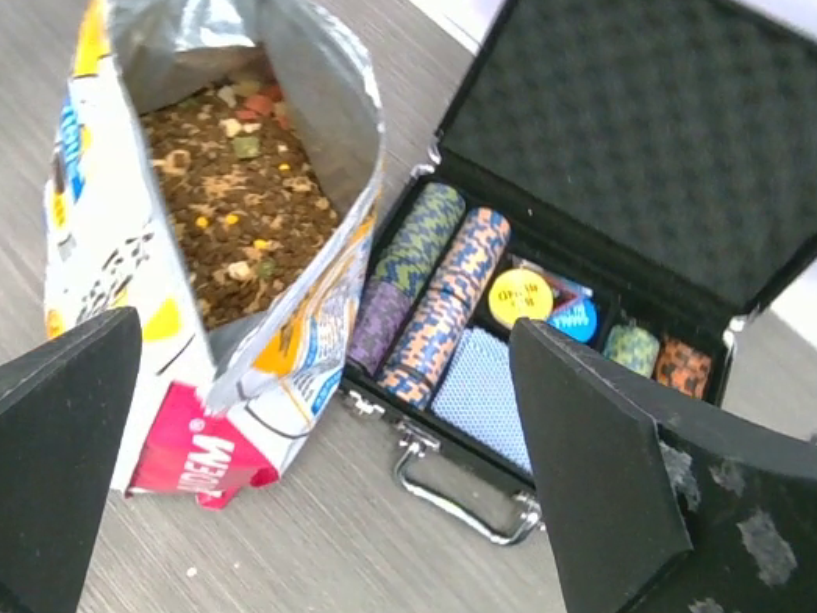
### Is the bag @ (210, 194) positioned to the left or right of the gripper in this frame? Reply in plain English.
The side of the gripper that the bag @ (210, 194) is on is the left.

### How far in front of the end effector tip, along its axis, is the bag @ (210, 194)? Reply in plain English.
Depth-wise, along the approach, the bag @ (210, 194) lies in front of the fingers by 19.9 cm.

